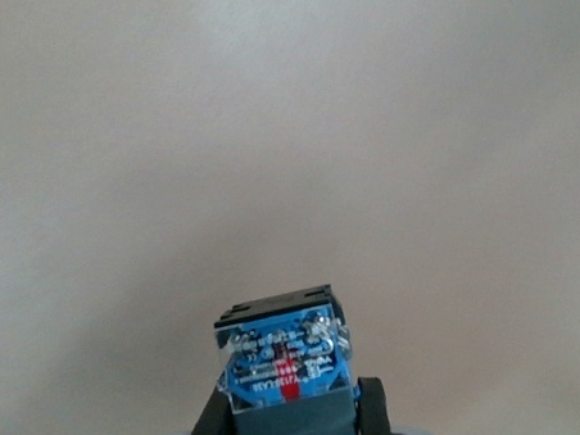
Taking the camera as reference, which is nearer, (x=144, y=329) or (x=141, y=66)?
(x=141, y=66)

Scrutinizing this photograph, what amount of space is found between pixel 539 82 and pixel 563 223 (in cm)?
11.6

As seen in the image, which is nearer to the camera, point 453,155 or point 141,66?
point 141,66

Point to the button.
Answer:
(290, 366)

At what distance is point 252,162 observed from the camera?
13.72 inches

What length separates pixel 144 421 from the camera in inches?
15.07

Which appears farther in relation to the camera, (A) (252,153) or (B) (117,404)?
(B) (117,404)

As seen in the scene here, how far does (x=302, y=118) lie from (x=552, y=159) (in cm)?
20.0

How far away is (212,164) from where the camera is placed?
34.6cm

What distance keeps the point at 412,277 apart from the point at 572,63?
0.664 feet

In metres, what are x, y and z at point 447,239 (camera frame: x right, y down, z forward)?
(0.122, 0.017, 0.378)

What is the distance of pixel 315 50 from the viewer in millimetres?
336

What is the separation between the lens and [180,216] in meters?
0.351

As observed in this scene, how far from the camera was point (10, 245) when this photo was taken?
34.4 centimetres

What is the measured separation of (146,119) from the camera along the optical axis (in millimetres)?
335

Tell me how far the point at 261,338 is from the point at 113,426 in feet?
1.004

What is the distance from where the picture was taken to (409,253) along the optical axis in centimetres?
37.7

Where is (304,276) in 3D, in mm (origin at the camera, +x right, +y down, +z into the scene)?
(11, 44, 371)
